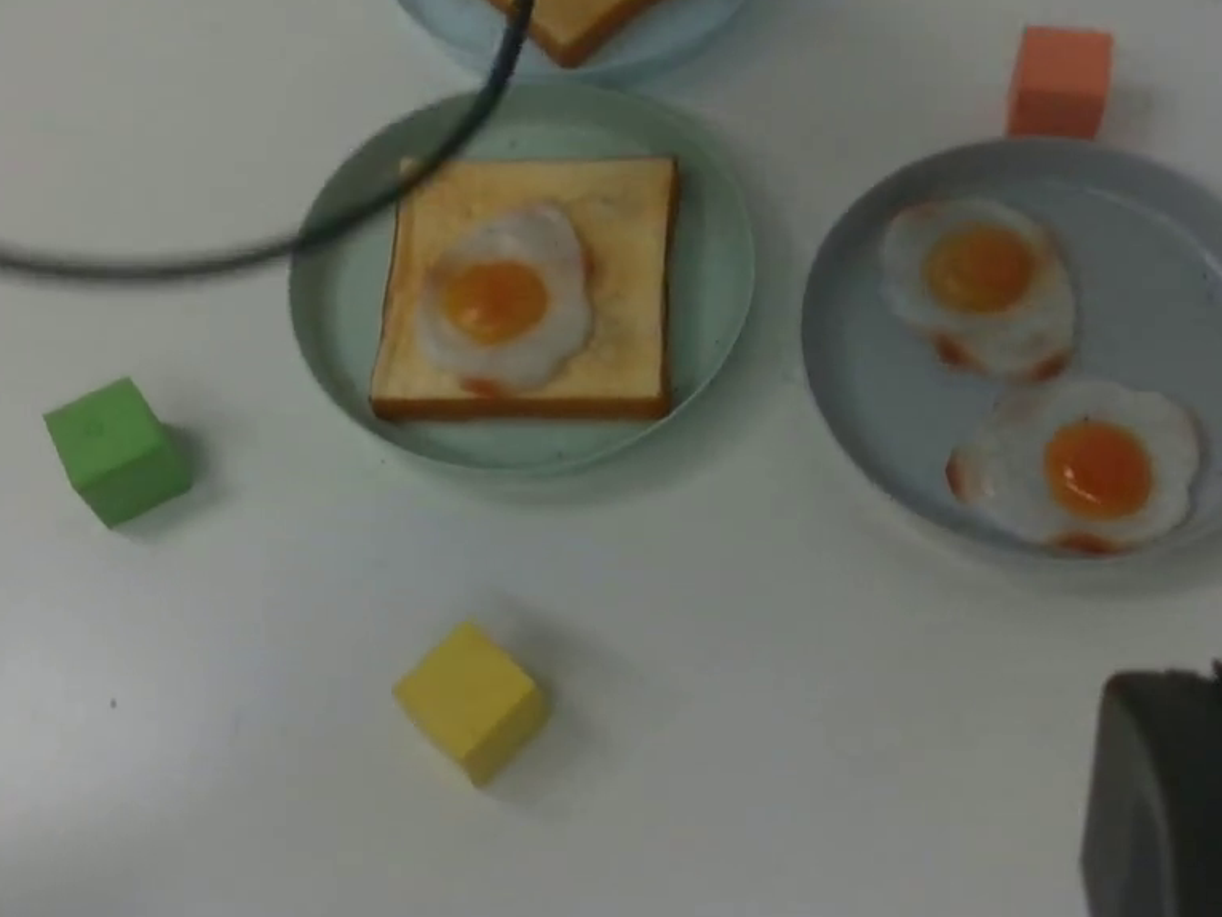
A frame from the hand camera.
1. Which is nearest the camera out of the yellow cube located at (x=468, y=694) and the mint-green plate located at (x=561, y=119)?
yellow cube
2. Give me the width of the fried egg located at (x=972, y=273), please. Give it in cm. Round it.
7
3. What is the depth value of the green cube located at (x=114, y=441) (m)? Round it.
0.53
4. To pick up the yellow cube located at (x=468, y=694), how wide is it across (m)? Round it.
0.04
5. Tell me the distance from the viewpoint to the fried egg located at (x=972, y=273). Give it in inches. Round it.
22
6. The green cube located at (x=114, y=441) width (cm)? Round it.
4
